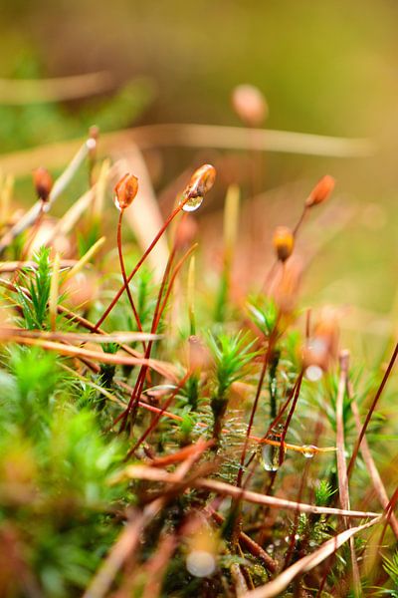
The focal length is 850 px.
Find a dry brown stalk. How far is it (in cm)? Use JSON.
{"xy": [237, 491], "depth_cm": 8.7}
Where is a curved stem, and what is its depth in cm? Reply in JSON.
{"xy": [125, 276], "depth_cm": 9.6}
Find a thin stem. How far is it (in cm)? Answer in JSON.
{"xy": [255, 406], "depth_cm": 9.2}
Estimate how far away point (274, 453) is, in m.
0.098
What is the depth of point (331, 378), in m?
0.108
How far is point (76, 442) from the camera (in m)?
0.080
